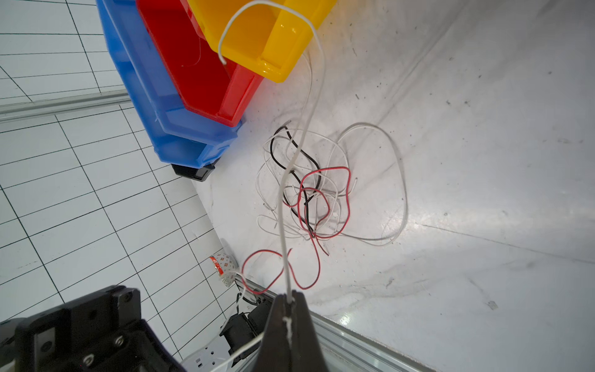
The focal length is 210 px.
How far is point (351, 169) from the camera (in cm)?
21.3
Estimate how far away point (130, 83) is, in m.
0.38
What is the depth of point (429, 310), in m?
0.21
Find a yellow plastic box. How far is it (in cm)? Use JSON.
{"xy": [259, 33], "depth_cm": 19.6}
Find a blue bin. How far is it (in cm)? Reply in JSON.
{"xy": [199, 137], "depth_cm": 28.6}
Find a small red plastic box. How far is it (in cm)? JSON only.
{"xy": [215, 88], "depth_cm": 29.8}
